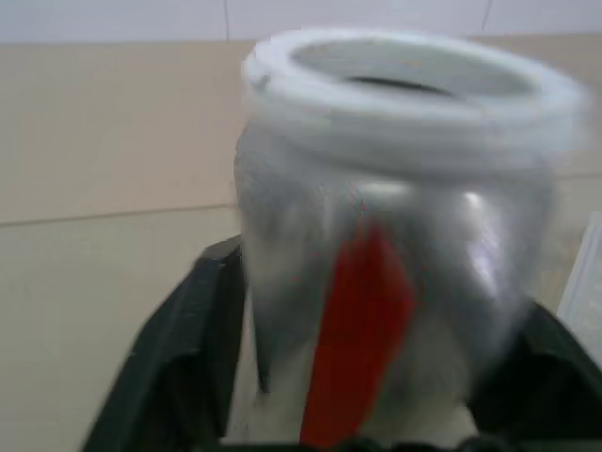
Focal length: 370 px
Operator: In three-dimensional space, how far apart are point x=215, y=312 and point x=158, y=310, in inches?
Robot: 0.4 in.
Operator: Depth of point x=264, y=366 from the viewer, in inches?
Robot: 3.0 in.
Operator: In this picture, how far from the camera is point x=580, y=368, in inches?
Robot: 2.5 in.
Operator: What's the camera's distance to point x=215, y=312, in inches?
Robot: 2.6 in.
Operator: If I'm looking through this camera, how far away is point x=177, y=307, in inches?
Robot: 2.6 in.
Operator: What is the depth value of point x=576, y=353, in inches?
Robot: 2.6 in.
Operator: Find the depth of point x=158, y=310. In inches, please.
Robot: 2.6 in.
